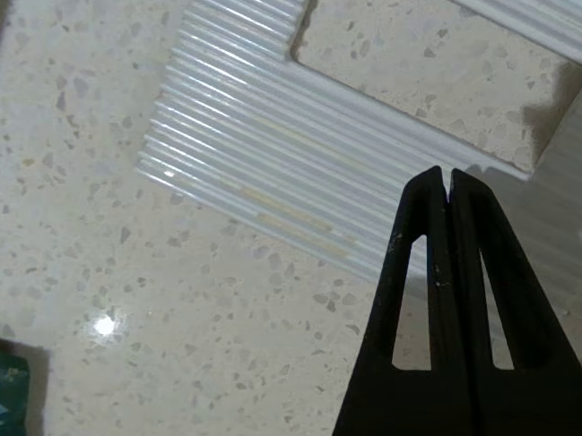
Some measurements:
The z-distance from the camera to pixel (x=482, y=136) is 6 inches.
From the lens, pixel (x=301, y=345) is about 7 inches away.
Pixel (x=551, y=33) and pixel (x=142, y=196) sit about 5 inches from each other.
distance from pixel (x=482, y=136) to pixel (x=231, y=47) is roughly 3 inches
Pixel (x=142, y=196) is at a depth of 7 inches.
